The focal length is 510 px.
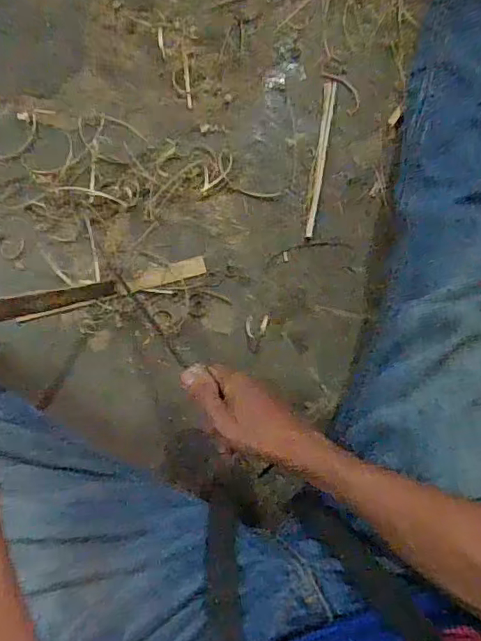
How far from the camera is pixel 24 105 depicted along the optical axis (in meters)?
0.654

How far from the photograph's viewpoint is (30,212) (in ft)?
2.096

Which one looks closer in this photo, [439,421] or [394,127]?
[439,421]

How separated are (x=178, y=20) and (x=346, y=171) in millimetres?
308

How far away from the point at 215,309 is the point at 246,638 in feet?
1.235

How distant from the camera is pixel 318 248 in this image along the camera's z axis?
0.674 meters

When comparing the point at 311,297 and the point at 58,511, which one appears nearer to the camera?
the point at 58,511

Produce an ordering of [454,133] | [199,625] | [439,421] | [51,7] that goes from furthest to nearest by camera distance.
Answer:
[51,7], [454,133], [439,421], [199,625]

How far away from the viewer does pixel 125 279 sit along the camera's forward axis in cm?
63.5

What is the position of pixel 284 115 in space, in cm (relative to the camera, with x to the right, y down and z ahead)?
(5.9, -27.9, 69.2)

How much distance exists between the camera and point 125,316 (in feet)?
2.089

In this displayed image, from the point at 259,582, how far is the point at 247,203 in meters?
0.451

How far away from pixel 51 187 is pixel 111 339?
0.209m

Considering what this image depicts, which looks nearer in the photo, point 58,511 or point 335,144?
point 58,511

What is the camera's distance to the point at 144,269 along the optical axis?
64.1 centimetres

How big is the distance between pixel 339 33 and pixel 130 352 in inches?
20.61

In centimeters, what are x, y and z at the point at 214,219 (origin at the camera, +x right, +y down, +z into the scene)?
(-3.4, -13.0, 65.7)

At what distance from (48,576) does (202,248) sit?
1.310ft

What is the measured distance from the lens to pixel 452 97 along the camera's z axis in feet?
2.011

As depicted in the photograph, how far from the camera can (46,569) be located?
405mm

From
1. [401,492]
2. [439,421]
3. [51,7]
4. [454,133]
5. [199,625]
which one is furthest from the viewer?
[51,7]

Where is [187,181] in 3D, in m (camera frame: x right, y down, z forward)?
(-0.068, -0.180, 0.659)

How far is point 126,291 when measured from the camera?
0.635m
